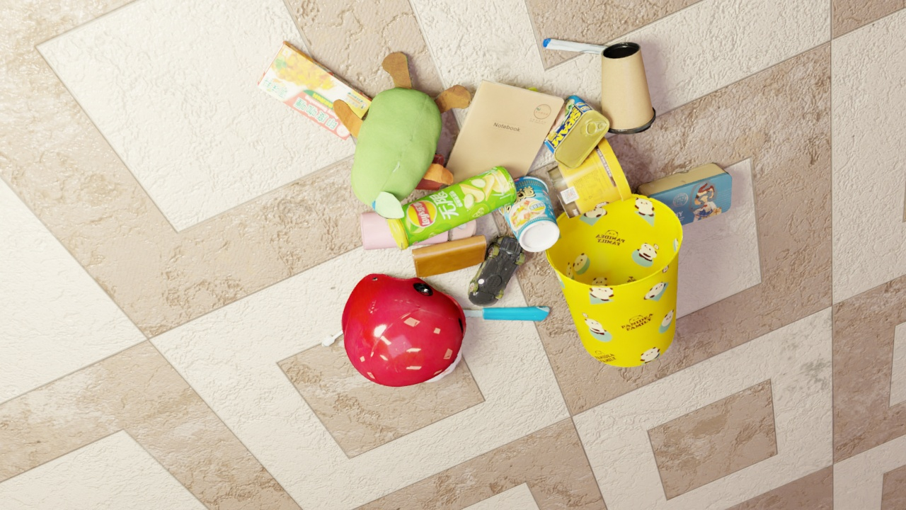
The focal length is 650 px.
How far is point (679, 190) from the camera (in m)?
1.196
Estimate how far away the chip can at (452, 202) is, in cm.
108.0
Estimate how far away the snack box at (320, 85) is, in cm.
99.0
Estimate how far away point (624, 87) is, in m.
1.014
